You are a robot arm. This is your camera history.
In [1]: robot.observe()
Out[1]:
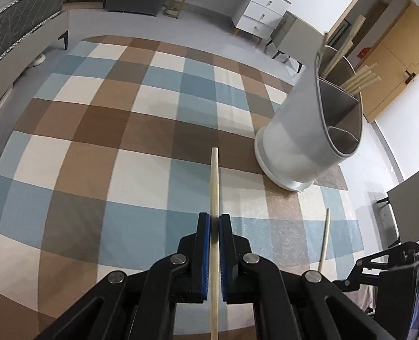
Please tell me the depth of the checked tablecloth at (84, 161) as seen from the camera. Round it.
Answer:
I'd say 19 cm.
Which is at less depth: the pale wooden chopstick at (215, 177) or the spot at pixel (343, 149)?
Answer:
The pale wooden chopstick at (215, 177) is closest.
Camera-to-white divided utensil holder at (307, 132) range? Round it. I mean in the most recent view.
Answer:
The white divided utensil holder at (307, 132) sits about 19 cm away.
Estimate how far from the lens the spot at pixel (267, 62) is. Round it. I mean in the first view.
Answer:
Looks like 145 cm.
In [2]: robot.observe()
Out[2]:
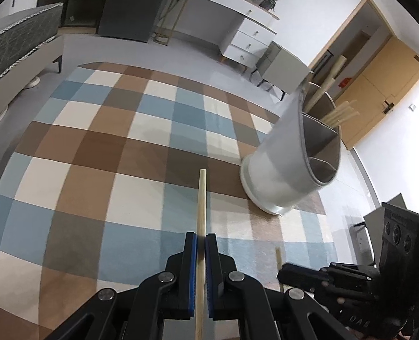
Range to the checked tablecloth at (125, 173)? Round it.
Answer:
I'd estimate 22 cm.
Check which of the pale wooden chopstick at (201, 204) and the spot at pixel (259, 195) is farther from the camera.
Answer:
The spot at pixel (259, 195) is the more distant one.
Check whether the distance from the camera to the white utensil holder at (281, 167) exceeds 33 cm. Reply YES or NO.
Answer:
NO
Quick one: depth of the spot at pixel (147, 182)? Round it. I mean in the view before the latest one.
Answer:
Estimated at 21 cm.
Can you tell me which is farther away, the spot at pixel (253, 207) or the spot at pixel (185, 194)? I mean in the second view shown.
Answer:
Probably the spot at pixel (253, 207).
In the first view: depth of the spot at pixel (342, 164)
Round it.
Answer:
Close to 109 cm.
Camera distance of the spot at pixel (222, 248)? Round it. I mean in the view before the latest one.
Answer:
10 cm from the camera.
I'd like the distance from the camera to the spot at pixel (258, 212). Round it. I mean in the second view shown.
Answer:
It's about 28 cm away.
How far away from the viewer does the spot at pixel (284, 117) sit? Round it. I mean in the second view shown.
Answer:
Somewhere near 23 cm.
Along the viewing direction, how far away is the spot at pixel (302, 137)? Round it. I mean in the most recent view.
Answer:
About 20 cm from the camera.
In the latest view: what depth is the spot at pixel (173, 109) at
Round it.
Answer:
I'd say 34 cm.
